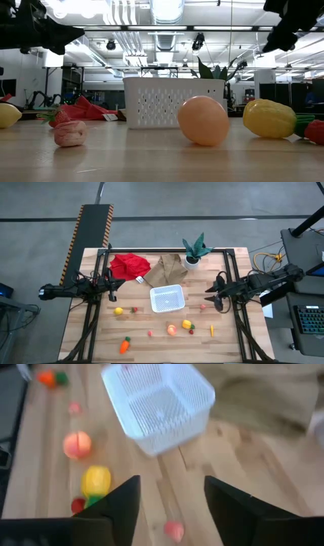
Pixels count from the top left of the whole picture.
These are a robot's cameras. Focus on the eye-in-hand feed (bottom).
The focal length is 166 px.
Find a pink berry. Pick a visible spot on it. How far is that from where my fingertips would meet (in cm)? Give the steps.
Where the fingertips would meet: pixel (177, 482), depth ≈ 10.9 cm
Pink berry: pixel (173, 529), depth ≈ 24.5 cm
Forward = object depth − fingertip depth = 24.5 − 10.9 = 13.6 cm
Right of the fingertips ≈ 0.8 cm
Down from the fingertips ≈ 9.4 cm
Total distance = √(forward² + right² + down²) = √(13.6² + 0.8² + 9.4²) = 16.6 cm
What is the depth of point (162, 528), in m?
0.26
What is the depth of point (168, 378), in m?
0.38
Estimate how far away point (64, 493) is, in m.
0.31
